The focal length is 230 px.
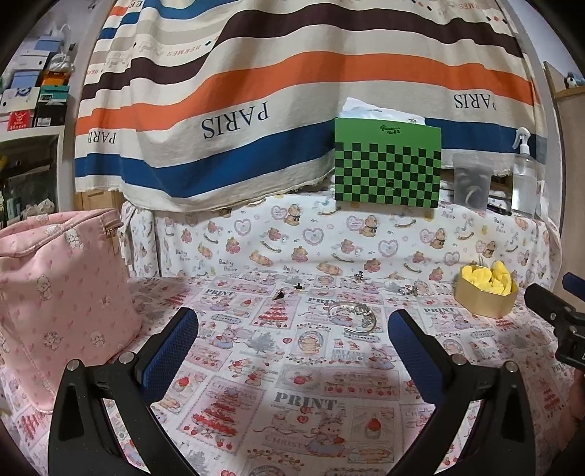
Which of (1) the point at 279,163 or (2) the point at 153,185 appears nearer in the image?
(1) the point at 279,163

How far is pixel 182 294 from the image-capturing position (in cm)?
34.9

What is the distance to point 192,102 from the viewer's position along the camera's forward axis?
29.4 centimetres

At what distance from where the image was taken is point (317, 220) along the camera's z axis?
0.379 metres

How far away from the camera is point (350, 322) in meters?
0.264

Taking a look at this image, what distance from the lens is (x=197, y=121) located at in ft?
0.993

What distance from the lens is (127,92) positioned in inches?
13.48

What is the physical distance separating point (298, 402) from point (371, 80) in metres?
0.523

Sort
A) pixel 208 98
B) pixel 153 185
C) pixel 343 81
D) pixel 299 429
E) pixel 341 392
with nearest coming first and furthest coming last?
pixel 299 429, pixel 341 392, pixel 208 98, pixel 343 81, pixel 153 185

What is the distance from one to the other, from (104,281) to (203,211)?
0.276m

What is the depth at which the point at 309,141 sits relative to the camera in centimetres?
36.8

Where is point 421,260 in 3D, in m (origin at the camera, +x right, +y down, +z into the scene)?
(0.234, 0.029, 0.354)

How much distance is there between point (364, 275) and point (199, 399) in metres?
0.333

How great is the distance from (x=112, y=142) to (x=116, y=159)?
56mm

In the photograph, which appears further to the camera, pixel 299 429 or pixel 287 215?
pixel 287 215

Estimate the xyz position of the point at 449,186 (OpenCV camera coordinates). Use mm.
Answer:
(353, -128, 396)

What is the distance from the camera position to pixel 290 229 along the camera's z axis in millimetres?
398
